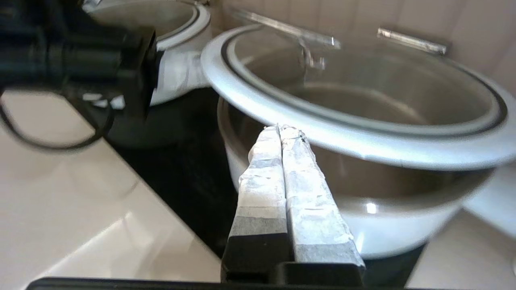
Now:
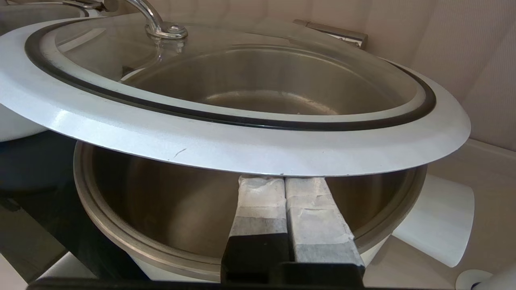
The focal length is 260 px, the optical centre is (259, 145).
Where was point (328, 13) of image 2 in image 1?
[416, 20]
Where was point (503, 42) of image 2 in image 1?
out of view
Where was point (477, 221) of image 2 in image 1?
out of view
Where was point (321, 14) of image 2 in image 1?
[409, 20]
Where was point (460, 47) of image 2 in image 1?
out of view
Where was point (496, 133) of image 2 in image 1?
out of view
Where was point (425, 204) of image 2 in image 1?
[497, 187]
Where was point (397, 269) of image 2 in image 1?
[459, 245]
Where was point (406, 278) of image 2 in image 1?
[467, 253]
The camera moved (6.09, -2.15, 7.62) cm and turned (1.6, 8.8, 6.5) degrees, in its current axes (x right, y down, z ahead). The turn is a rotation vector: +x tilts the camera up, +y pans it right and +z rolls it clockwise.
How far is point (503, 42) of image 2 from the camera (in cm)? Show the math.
Match in image 1: out of view, so can't triangulate
Depth by eye ≈ 28.9 cm
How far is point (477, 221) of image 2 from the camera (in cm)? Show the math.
Match in image 1: out of view, so can't triangulate
Depth by eye ≈ 28.8 cm
